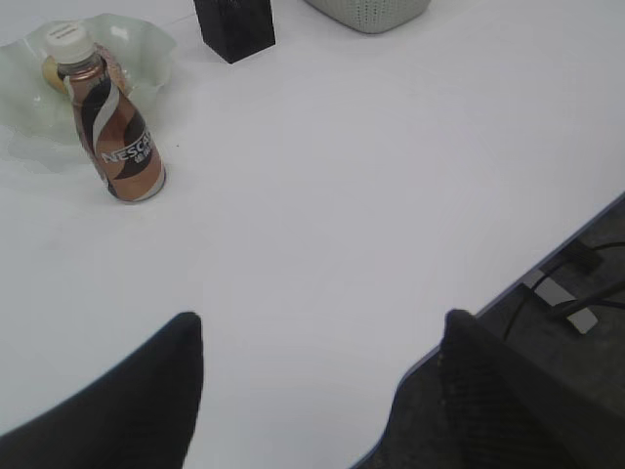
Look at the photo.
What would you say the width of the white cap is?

3.3 centimeters

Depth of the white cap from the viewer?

35.8 centimeters

